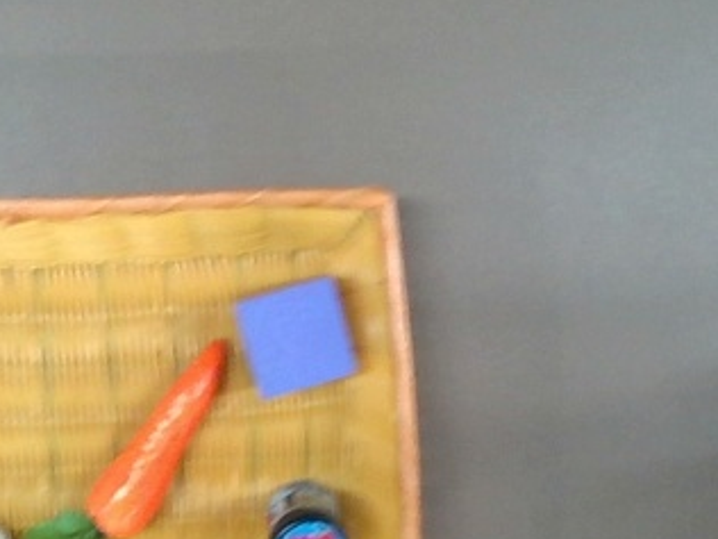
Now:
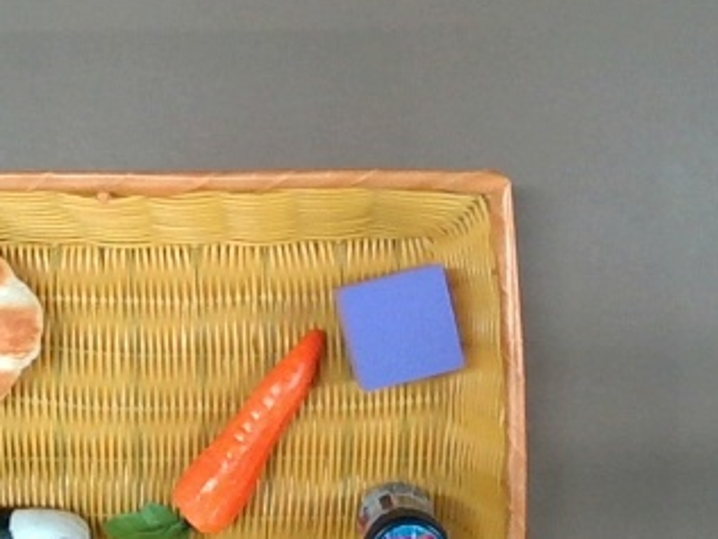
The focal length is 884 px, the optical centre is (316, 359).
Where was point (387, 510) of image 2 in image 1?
[290, 509]
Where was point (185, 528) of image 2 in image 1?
[99, 535]
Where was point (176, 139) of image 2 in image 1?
[75, 161]
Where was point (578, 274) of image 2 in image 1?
[465, 277]
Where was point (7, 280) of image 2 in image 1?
out of view
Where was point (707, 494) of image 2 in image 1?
[592, 478]
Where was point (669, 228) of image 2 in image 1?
[547, 232]
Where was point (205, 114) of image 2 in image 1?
[103, 136]
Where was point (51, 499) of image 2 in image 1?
out of view
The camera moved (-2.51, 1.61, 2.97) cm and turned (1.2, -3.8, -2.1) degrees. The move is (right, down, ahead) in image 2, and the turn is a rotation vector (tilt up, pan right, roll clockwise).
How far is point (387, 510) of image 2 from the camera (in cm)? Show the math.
Same point in image 1: (290, 509)
Lens distortion: small
Corrected for the turn = (290, 509) rotated by (-1.2, 3.8, 2.1) degrees = (343, 528)
Shift in x = 343 - 387 = -44 px
Pixels from centre = 343 - 316 = 27 px
Depth = (focal length × move right - pixels from centre × move ahead) / shift = (884 × (-2.51) - 27 × 2.97) / (-44) = (-2218.84 - 80.19) / (-44) = -2299.03 / (-44) = 52.3 cm
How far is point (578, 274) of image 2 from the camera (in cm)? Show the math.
Same point in image 1: (465, 277)
Lens distortion: small
Corrected for the turn = (465, 277) rotated by (-1.2, 3.8, 2.1) degrees = (528, 301)
Shift in x = 528 - 578 = -50 px
Pixels from centre = 528 - 316 = 212 px
Depth = (focal length × move right - pixels from centre × move ahead) / shift = (884 × (-2.51) - 212 × 2.97) / (-50) = (-2218.84 - 629.64) / (-50) = -2848.48 / (-50) = 57.0 cm
